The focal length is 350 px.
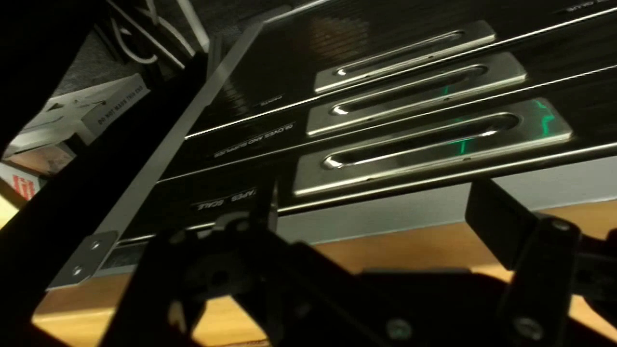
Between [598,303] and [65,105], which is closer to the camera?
[598,303]

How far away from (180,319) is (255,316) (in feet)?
0.10

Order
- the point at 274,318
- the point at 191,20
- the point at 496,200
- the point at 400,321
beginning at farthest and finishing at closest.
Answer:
1. the point at 191,20
2. the point at 496,200
3. the point at 274,318
4. the point at 400,321

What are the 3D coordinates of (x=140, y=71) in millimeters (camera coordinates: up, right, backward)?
(322, -530, -1099)

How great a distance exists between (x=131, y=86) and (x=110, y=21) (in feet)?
0.61

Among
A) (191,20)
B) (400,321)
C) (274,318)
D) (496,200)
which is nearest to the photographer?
(400,321)

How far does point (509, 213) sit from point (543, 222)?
13mm

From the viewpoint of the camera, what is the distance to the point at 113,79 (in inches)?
44.51

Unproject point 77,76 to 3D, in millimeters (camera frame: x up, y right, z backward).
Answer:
(317, -750, -1141)

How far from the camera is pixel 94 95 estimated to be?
107.4 cm

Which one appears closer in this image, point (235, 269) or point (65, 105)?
point (235, 269)

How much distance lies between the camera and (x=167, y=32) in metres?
1.02

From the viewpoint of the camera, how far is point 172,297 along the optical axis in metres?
0.08

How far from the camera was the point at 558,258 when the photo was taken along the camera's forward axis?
9.2cm

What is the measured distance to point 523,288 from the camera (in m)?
0.08

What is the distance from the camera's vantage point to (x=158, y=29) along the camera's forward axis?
101.0 centimetres

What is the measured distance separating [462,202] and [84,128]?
1006mm

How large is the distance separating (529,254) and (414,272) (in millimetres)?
31

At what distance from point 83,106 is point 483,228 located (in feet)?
3.79

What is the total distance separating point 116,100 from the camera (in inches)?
40.62

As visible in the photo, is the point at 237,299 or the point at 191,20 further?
the point at 191,20

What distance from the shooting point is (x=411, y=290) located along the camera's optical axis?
0.291 feet

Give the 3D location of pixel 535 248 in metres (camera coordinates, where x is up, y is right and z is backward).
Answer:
(-0.020, 0.062, -0.097)
